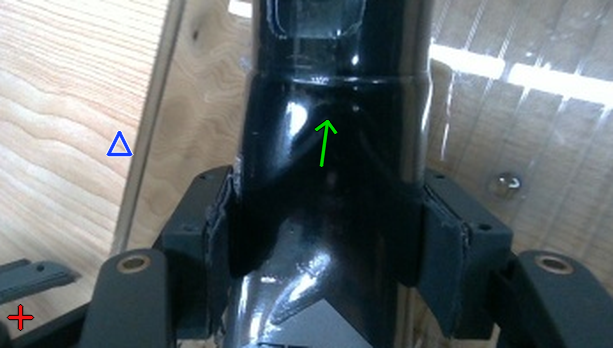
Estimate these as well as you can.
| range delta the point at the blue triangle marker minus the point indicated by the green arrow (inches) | 4.3 |
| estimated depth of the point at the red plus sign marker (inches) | 8.9 |
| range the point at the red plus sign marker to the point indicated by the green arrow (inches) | 10.1 |
